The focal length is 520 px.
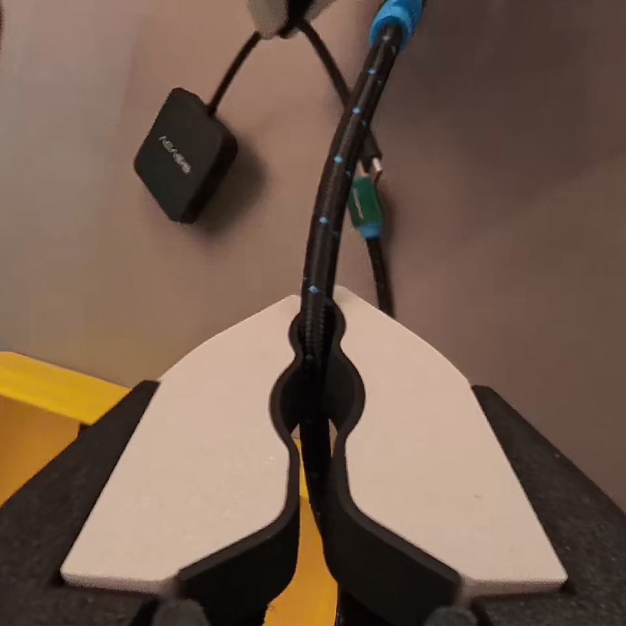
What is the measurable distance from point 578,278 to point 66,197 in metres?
0.33

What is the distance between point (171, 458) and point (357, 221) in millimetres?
228

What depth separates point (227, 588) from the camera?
6.6 centimetres

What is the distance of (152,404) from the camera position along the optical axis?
0.09 metres

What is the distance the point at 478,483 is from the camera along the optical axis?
7.5 cm

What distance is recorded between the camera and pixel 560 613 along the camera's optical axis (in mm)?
59

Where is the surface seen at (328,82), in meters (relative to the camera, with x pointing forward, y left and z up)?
(0.312, -0.010, 0.134)

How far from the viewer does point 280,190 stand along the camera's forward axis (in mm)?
321

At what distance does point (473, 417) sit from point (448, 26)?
0.27 meters

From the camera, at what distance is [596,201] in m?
0.27

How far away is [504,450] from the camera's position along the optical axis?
3.19 inches

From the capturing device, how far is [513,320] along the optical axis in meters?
0.28

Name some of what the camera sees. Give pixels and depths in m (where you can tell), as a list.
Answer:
- black square switch [184, 154]: 0.325 m
- blue collar [397, 16]: 0.138 m
- black braided HDMI cable [347, 141]

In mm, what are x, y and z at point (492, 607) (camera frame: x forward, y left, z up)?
(60, -21, -35)
